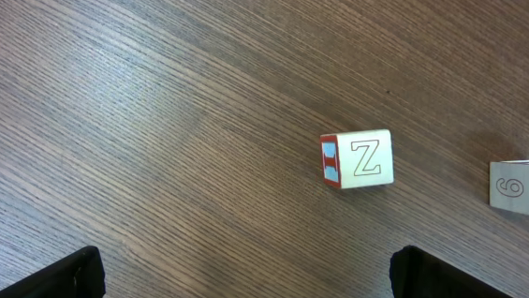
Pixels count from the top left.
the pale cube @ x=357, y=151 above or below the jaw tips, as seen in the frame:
above
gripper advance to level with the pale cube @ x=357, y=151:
0.08 m
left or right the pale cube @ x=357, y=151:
right
